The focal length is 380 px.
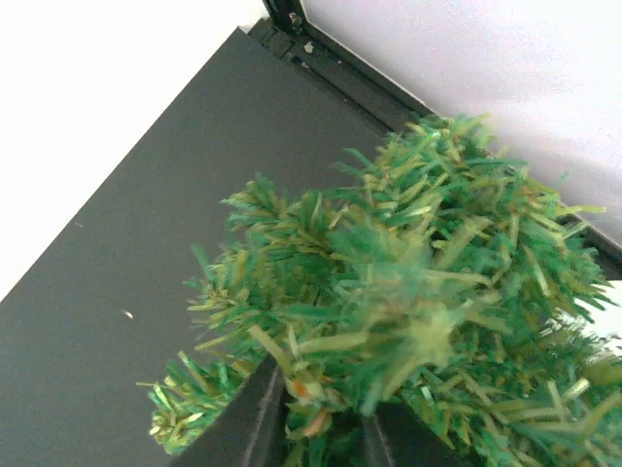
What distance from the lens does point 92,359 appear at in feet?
1.343

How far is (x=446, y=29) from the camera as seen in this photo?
0.279 m

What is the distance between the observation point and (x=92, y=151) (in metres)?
0.408

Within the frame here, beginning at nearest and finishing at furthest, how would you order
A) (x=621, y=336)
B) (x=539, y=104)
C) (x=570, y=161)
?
(x=621, y=336)
(x=539, y=104)
(x=570, y=161)

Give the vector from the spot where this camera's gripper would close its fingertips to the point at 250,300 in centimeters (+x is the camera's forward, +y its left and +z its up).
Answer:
(2.8, 2.1, 1.2)

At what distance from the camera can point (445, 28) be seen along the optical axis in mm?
279

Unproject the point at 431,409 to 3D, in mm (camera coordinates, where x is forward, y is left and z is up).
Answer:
(97, -32, -45)

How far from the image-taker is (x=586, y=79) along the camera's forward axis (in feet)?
0.719

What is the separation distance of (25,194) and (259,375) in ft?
1.384

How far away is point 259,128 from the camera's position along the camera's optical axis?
401 mm

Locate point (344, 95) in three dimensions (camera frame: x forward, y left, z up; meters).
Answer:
(0.394, -0.039, 0.144)

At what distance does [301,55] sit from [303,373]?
0.406 m

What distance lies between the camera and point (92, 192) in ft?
1.458

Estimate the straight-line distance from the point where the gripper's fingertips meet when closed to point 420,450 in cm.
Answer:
4.6

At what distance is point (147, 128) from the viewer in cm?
43.9

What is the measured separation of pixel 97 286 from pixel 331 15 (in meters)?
0.390

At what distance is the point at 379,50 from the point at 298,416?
38.4 cm

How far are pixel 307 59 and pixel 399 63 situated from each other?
0.102 m

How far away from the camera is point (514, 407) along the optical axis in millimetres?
101

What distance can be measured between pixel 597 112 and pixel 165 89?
39.6 cm

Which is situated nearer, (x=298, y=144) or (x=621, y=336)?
(x=621, y=336)

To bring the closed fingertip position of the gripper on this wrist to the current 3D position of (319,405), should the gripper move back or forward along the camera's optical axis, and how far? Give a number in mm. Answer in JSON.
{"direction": "back", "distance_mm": 19}

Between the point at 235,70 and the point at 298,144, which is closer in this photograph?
the point at 298,144

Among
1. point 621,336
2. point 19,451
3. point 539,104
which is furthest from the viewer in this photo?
point 19,451

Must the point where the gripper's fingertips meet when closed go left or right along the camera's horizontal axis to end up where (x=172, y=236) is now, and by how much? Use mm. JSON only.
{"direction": "left", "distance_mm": 147}

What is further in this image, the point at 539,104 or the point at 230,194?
the point at 230,194

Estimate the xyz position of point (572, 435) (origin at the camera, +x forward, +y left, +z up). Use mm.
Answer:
(101, -71, -54)
